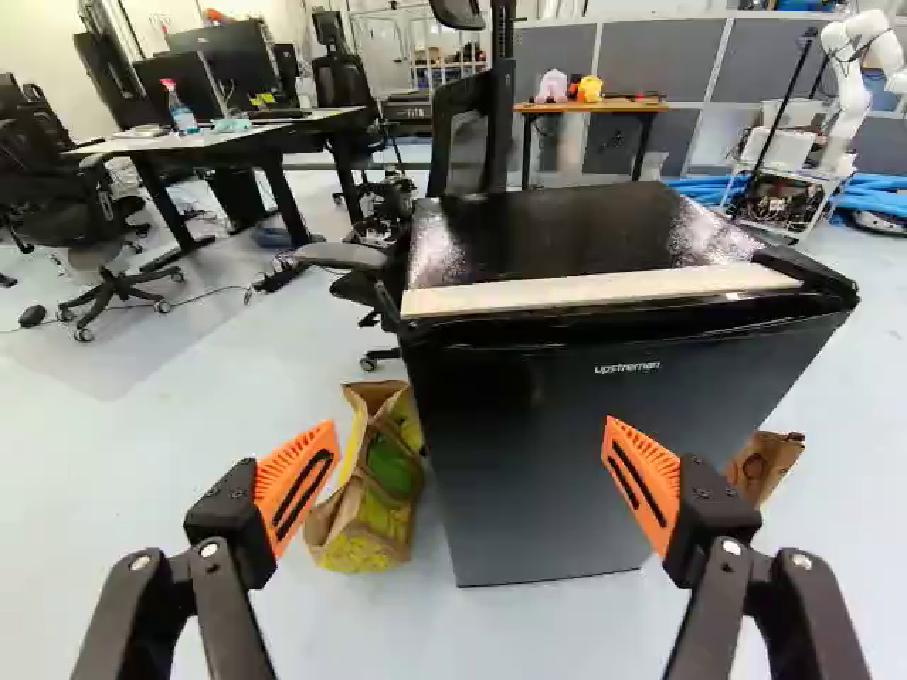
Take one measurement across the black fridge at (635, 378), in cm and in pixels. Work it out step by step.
Real size ≈ 45.0 cm
Opposite edges: (416, 392), (804, 369)
Size in the image = √((804 − 416)² + (392 − 369)²) = 389 px
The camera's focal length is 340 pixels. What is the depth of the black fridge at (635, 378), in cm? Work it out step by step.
Distance from the camera = focal length × real size ÷ size in the image = 340 × 45.0 ÷ 389 = 39.3 cm
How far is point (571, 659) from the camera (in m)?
0.727
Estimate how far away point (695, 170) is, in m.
2.785
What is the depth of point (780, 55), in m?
2.194
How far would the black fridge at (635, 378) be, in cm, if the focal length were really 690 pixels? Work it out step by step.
Distance from the camera = focal length × real size ÷ size in the image = 690 × 45.0 ÷ 389 = 79.8 cm
